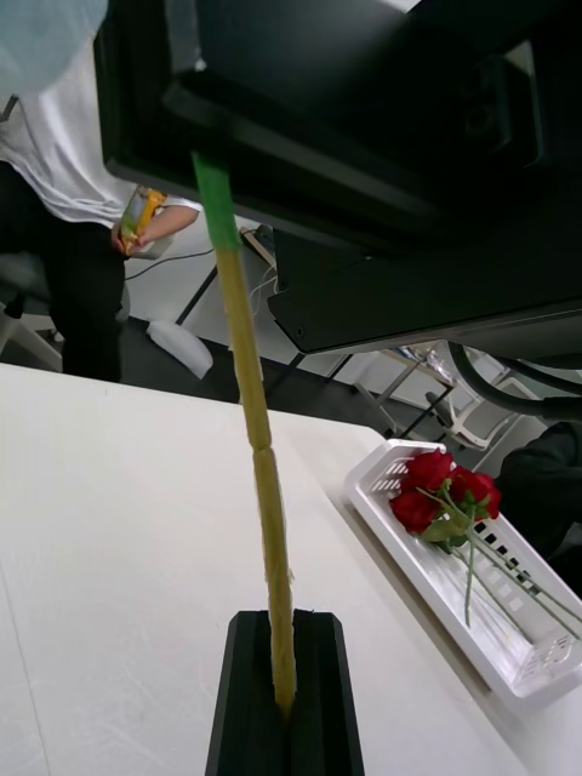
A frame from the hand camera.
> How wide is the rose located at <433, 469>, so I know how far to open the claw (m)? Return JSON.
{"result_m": 0.068}
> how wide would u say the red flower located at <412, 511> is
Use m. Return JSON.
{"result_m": 0.065}
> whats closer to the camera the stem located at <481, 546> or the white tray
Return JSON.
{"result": "white tray"}
